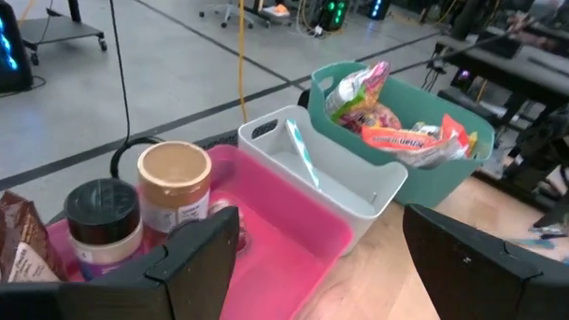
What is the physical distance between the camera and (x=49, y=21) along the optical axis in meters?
2.37

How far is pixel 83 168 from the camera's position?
1479 millimetres

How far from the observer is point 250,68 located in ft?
9.35

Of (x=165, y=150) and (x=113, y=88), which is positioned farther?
(x=113, y=88)

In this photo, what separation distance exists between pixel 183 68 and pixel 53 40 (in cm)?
88.2

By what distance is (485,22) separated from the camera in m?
0.88

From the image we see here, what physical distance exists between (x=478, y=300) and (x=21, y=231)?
0.759ft

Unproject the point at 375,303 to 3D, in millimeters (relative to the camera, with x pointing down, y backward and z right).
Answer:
(152, -316, 96)

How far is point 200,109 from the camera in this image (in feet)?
6.90

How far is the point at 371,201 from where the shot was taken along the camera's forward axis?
1.415 ft

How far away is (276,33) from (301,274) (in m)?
3.96

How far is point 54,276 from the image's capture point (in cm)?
19.7

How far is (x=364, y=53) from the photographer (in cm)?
404.2

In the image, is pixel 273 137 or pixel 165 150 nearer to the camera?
pixel 165 150

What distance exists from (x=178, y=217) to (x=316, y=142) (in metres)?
0.26

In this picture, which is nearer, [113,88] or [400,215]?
[400,215]

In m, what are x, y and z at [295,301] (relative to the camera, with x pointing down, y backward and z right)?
(0.142, -0.300, 0.011)

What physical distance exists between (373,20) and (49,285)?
624.7 centimetres

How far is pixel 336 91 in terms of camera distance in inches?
17.99

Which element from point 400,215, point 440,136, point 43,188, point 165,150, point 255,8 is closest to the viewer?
point 165,150

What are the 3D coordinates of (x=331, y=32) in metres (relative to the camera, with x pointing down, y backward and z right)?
(-1.918, -4.518, 0.702)

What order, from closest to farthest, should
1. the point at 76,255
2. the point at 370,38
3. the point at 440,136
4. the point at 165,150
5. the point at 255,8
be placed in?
1. the point at 76,255
2. the point at 165,150
3. the point at 440,136
4. the point at 255,8
5. the point at 370,38

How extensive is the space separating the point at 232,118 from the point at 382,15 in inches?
186.90
